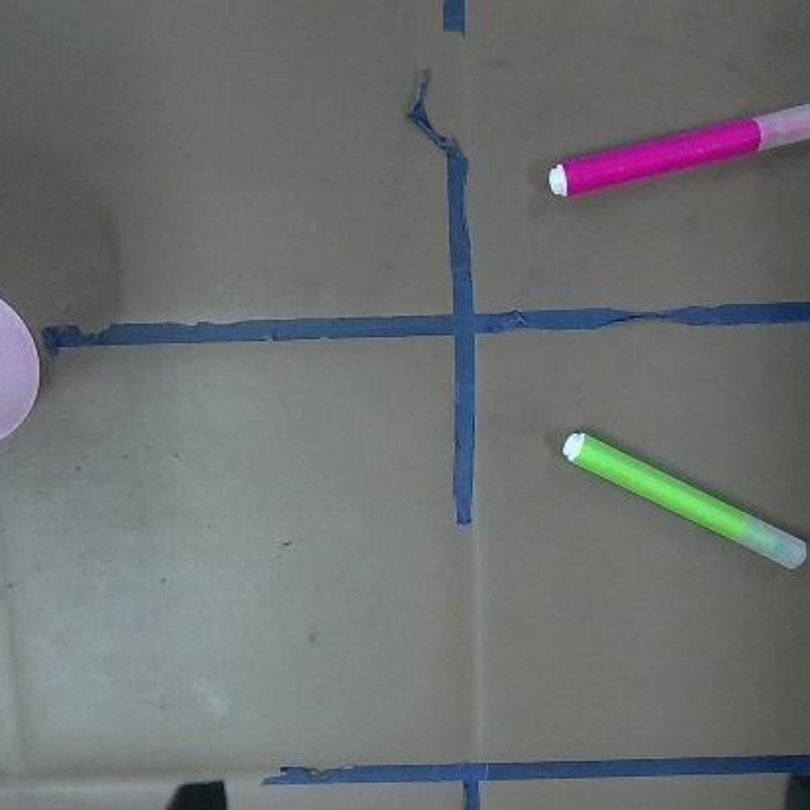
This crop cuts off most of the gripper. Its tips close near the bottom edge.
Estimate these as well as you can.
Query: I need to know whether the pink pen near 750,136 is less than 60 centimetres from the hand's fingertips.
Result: yes
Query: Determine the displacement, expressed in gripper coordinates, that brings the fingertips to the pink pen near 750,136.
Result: 13.4 centimetres to the right, 18.9 centimetres up, 27.8 centimetres forward
